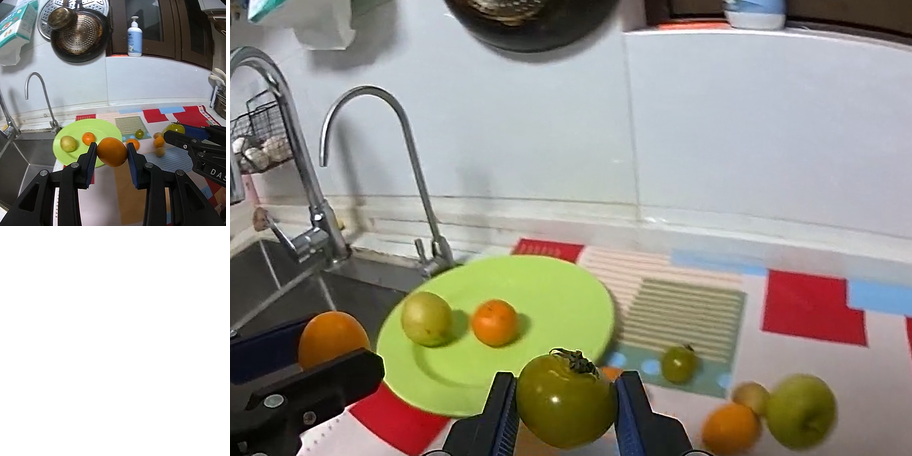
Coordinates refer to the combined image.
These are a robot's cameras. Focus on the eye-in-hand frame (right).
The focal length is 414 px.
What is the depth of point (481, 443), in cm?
8.7
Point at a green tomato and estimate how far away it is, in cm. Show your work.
Location: (566, 401)
Endpoints: (529, 362), (599, 437)
Size in the image = sqrt((599 - 529)^2 + (437 - 362)^2) = 103 px
Physical size ≈ 2.9 cm
Distance = focal length * physical size / size in the image = 414 * 2.9 / 103 = 11.7 cm
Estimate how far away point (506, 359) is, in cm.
34.0
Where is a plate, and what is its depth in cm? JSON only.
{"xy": [553, 294], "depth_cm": 40.3}
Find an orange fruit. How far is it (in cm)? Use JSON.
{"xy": [729, 428], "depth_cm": 22.7}
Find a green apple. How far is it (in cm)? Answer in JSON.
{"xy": [800, 410], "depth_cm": 21.1}
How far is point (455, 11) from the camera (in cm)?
36.8
